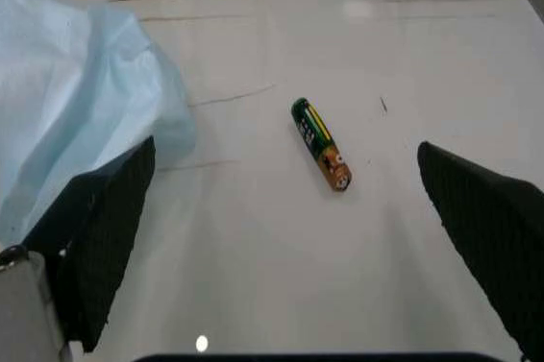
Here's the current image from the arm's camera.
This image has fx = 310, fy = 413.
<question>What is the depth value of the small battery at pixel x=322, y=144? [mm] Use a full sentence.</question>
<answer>The camera is separated from the small battery at pixel x=322, y=144 by 147 millimeters.</answer>
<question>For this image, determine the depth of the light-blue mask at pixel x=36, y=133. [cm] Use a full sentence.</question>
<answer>From the viewpoint of this photo, the light-blue mask at pixel x=36, y=133 is 11.4 centimeters away.</answer>
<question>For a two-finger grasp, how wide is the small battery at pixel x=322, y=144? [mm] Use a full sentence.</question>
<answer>The width across the small battery at pixel x=322, y=144 works out to 12 millimeters.</answer>
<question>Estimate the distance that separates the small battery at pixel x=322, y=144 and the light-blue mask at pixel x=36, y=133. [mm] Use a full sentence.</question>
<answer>Between the small battery at pixel x=322, y=144 and the light-blue mask at pixel x=36, y=133, the distance is 117 millimeters.</answer>
